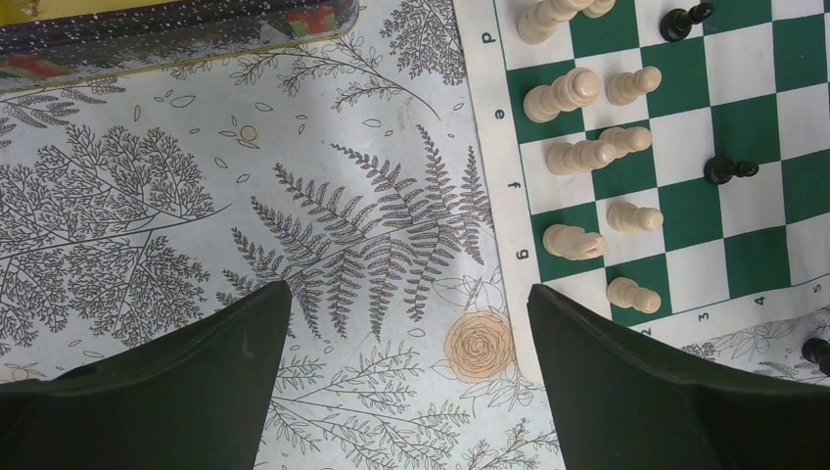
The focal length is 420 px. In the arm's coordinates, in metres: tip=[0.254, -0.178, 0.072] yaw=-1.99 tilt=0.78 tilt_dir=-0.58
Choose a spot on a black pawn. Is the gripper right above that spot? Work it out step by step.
Black pawn: pixel (721, 168)
Going straight down, the gripper lands at: (393, 263)
Gap right in the picture ≈ 0.178 m
Gap up in the picture ≈ 0.049 m
Picture right, in the arm's axes = (cos(yaw), sin(yaw)) = (cos(-1.99), sin(-1.99)) = (-0.407, -0.913)
Picture up, in the arm's axes = (-sin(yaw), cos(yaw)) = (0.913, -0.407)
Move = gap right × picture right + gap up × picture up = 0.178 × (-0.407, -0.913) + 0.049 × (0.913, -0.407) = (-0.028, -0.182) m
New position = tip + move = (0.254, -0.178) + (-0.028, -0.182) = (0.226, -0.360) m
Distance to move = √((-0.028)² + (-0.182)²) = 0.184 m
Lined up (within 0.02 m)? 0.184 ≥ 0.02, so no
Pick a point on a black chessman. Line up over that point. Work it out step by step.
Black chessman: pixel (810, 352)
Going straight down, the gripper lands at: (393, 263)
Gap right in the picture ≈ 0.254 m
Gap up in the picture ≈ -0.061 m
Picture right, in the arm's axes = (cos(yaw), sin(yaw)) = (cos(-1.99), sin(-1.99)) = (-0.407, -0.913)
Picture up, in the arm's axes = (-sin(yaw), cos(yaw)) = (0.913, -0.407)
Move = gap right × picture right + gap up × picture up = 0.254 × (-0.407, -0.913) + (-0.061) × (0.913, -0.407) = (-0.159, -0.207) m
New position = tip + move = (0.254, -0.178) + (-0.159, -0.207) = (0.095, -0.385) m
Distance to move = √((-0.159)² + (-0.207)²) = 0.261 m
Lined up before moving (within 0.02 m)? 0.261 ≥ 0.02, so no
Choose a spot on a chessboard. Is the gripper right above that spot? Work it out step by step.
Chessboard: pixel (733, 259)
Going straight down, the gripper lands at: (393, 263)
Gap right in the picture ≈ 0.196 m
Gap up in the picture ≈ -0.002 m
Picture right, in the arm's axes = (cos(yaw), sin(yaw)) = (cos(-1.99), sin(-1.99)) = (-0.407, -0.913)
Picture up, in the arm's axes = (-sin(yaw), cos(yaw)) = (0.913, -0.407)
Move = gap right × picture right + gap up × picture up = 0.196 × (-0.407, -0.913) + (-0.002) × (0.913, -0.407) = (-0.082, -0.178) m
New position = tip + move = (0.254, -0.178) + (-0.082, -0.178) = (0.172, -0.356) m
Distance to move = √((-0.082)² + (-0.178)²) = 0.196 m
Lined up (within 0.02 m)? 0.196 ≥ 0.02, so no
